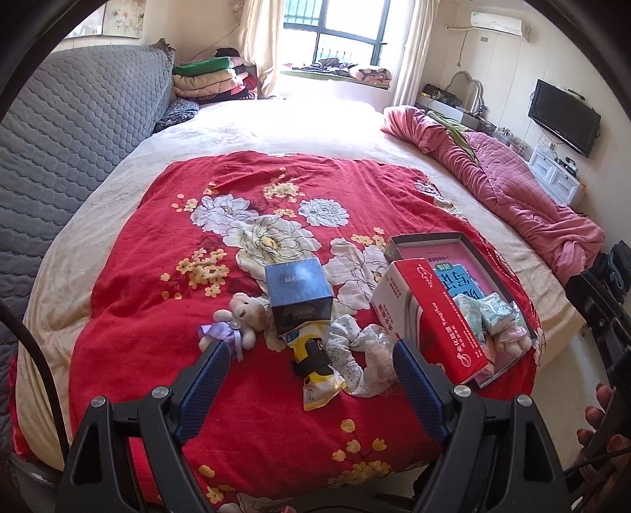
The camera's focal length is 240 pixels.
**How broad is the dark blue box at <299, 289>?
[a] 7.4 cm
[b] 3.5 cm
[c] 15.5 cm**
[a]

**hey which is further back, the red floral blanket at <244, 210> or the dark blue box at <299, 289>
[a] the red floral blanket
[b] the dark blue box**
[a]

